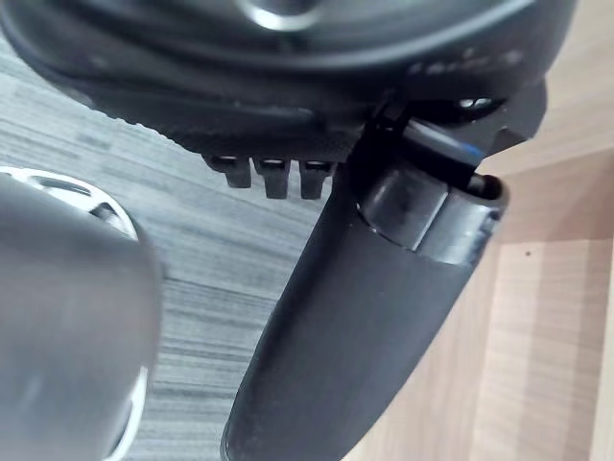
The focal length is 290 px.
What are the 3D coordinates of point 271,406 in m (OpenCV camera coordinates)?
(-0.011, 0.037, 0.065)

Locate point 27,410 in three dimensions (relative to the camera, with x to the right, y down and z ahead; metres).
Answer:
(-0.153, 0.087, 0.147)

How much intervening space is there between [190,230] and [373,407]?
22.09 inches

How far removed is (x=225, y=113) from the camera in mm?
57

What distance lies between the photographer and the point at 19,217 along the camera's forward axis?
0.150 metres

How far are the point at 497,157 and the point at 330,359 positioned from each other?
0.504 meters

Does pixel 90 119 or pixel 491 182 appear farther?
pixel 90 119

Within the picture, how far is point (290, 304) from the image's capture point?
0.061 meters

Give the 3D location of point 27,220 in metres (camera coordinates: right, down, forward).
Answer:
(-0.158, -0.013, 0.155)

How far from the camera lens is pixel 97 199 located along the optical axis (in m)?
0.495

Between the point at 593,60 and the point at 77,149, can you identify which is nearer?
the point at 593,60

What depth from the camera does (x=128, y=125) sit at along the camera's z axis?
51.9 cm

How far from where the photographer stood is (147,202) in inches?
20.77

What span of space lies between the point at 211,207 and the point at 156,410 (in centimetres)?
38.6

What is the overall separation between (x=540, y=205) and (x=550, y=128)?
192 millimetres

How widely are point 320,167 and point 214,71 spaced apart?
0.228 feet

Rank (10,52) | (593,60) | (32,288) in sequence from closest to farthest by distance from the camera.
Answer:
(32,288), (593,60), (10,52)

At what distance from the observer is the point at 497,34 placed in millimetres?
38

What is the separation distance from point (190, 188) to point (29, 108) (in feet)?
0.893

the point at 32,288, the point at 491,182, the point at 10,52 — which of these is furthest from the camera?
the point at 10,52

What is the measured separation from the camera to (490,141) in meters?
0.055

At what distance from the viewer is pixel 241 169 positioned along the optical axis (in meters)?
0.119

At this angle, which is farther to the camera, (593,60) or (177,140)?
(593,60)
